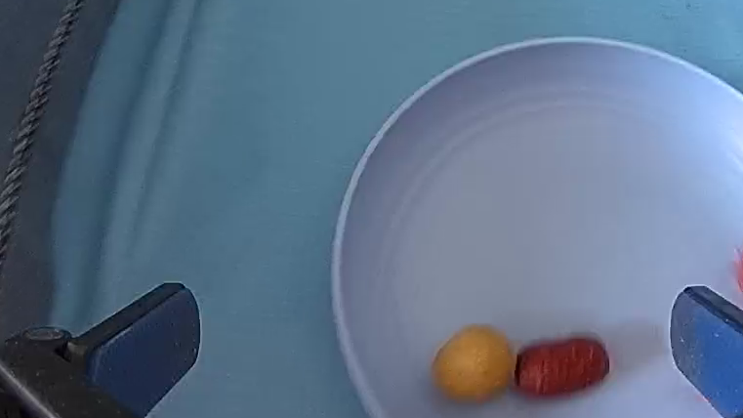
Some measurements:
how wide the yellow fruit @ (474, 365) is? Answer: 1.1 in
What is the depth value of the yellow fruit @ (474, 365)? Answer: 8.9 in
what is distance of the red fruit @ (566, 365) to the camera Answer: 8.9 in
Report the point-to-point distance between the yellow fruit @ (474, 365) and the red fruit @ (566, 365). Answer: 1.2 in
